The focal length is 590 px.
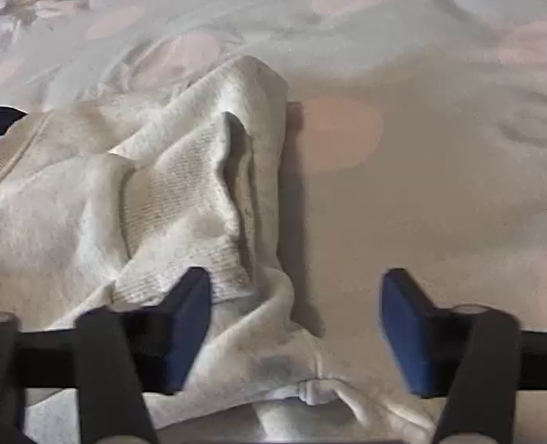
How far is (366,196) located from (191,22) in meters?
0.311

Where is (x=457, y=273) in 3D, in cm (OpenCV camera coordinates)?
(7.3, 2.2, 22.8)

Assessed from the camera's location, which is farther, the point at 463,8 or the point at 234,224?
the point at 463,8

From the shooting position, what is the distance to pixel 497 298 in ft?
0.701

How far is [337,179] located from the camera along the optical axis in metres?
0.292

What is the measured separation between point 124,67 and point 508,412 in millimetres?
470

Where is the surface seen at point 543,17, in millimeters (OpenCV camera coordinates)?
(176, -129, 337)

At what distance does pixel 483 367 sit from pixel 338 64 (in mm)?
316

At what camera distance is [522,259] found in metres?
0.222

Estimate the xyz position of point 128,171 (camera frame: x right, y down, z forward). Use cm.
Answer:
(-6.8, -2.3, 26.8)

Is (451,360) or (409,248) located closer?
(451,360)

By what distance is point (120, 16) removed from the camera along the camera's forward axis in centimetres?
59.3

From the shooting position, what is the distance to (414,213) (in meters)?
0.259

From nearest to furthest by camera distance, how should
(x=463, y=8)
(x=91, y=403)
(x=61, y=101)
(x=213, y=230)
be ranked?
(x=91, y=403) < (x=213, y=230) < (x=463, y=8) < (x=61, y=101)

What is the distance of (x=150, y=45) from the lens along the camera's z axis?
50.0 cm

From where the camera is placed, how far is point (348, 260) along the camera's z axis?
0.830 feet

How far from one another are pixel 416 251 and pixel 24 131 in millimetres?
272

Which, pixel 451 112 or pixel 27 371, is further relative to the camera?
pixel 451 112

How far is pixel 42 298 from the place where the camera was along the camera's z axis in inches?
9.59

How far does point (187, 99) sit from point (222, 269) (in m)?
0.106

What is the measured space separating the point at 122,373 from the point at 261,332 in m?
0.134

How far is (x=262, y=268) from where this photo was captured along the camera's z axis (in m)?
0.231

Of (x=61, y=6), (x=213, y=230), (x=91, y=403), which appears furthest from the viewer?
(x=61, y=6)
